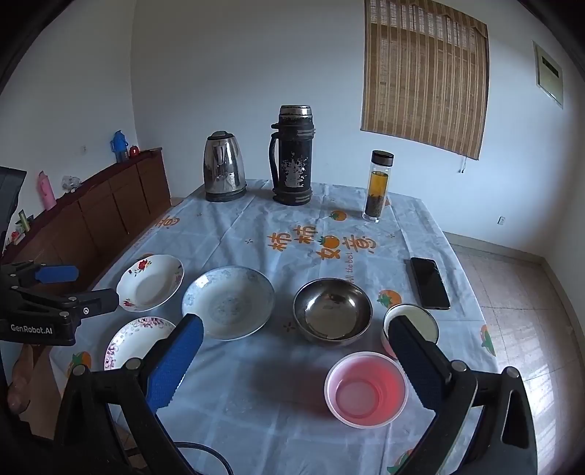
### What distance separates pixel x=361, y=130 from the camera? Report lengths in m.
The camera is 1.676 m from pixel x=361, y=130.

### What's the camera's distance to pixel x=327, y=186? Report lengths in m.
Approximately 0.910 m.

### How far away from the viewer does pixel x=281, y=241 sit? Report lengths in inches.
About 23.1 in from the camera.

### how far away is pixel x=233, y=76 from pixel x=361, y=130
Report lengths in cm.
It's about 128.4 cm.

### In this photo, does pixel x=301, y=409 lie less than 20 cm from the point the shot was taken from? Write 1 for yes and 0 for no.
0

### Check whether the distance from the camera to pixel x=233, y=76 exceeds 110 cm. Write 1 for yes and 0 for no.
1

